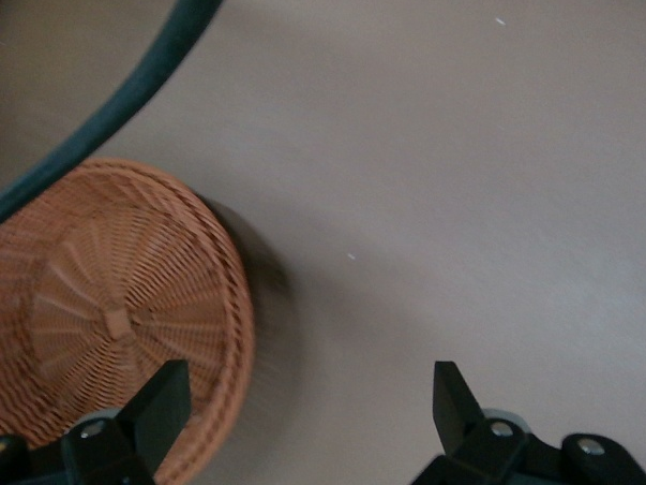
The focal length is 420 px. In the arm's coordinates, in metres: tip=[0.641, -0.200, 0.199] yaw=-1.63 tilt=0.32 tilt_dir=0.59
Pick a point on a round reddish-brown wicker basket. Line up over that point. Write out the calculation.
Round reddish-brown wicker basket: pixel (122, 278)
Going straight down, the gripper lands at: (375, 313)
Error right in the picture ≈ -0.235 m
Error up in the picture ≈ 0.031 m
Picture right, in the arm's axes = (cos(yaw), sin(yaw)) = (cos(-1.63), sin(-1.63)) = (-0.059, -0.998)
Picture up, in the arm's axes = (-sin(yaw), cos(yaw)) = (0.998, -0.059)
Move = error right × picture right + error up × picture up = -0.235 × (-0.059, -0.998) + 0.031 × (0.998, -0.059) = (0.045, 0.233) m
Target = tip + move = (0.641, -0.200) + (0.045, 0.233) = (0.686, 0.033) m
Length of the move = √(0.045² + 0.233²) = 0.237 m
Lined up to begin with (within 0.02 m)? 0.237 ≥ 0.02, so no
